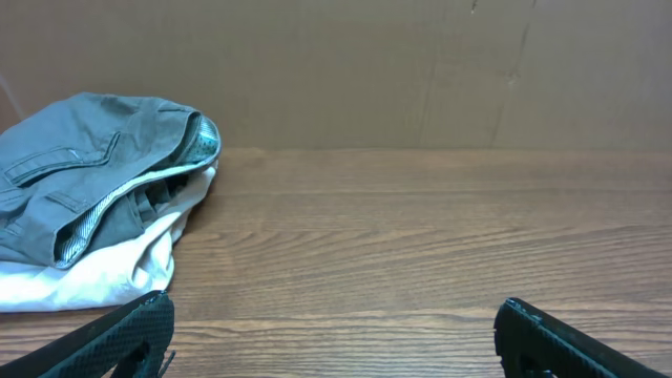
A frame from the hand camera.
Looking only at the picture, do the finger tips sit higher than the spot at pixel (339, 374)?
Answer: Yes.
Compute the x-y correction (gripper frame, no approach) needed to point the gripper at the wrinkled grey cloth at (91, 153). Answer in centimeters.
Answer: Shift 28 cm left and 6 cm down.
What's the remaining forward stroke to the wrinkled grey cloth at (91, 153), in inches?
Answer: Looks like 11 in.
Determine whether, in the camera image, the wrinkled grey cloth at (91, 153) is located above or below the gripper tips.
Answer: In the camera image, the wrinkled grey cloth at (91, 153) is above the gripper tips.
